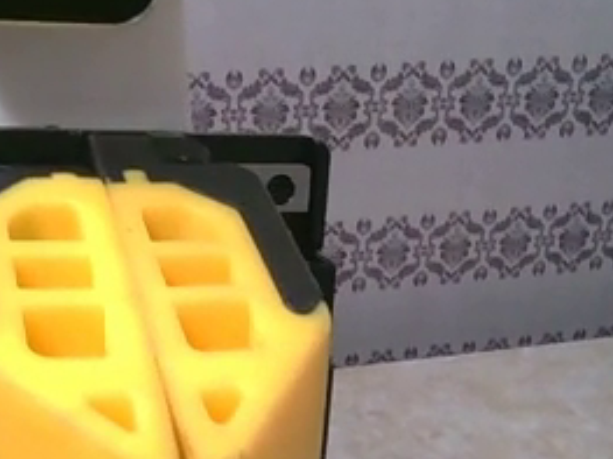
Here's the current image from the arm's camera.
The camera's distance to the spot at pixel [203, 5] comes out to 70.3cm.
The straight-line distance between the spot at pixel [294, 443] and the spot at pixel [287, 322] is 1.6cm.
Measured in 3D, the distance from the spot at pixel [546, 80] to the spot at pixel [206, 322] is 75.1cm.
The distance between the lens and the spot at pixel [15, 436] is 9.5cm.
